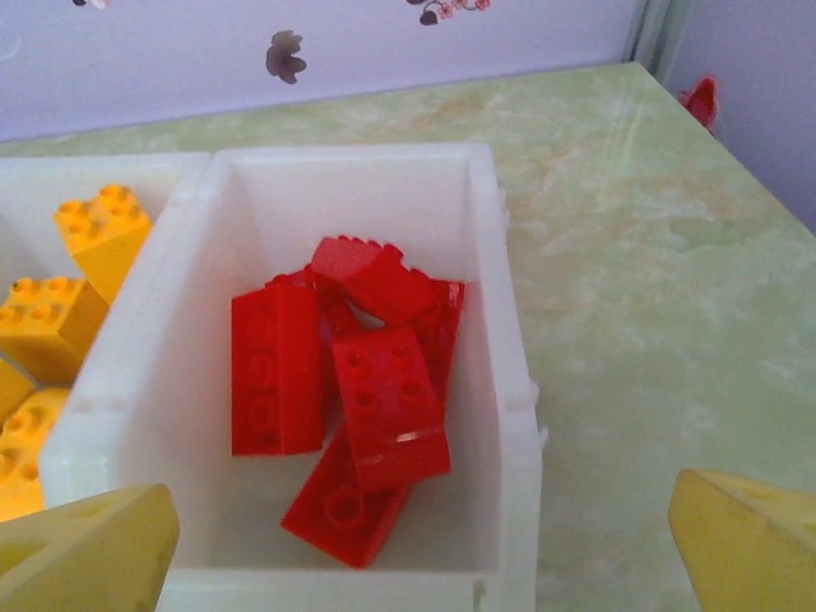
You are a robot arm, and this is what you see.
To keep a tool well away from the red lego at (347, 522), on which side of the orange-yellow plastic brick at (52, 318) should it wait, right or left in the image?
Left
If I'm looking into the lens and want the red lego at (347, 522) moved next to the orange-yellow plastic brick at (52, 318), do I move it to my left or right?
Right
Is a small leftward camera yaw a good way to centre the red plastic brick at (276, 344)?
Yes
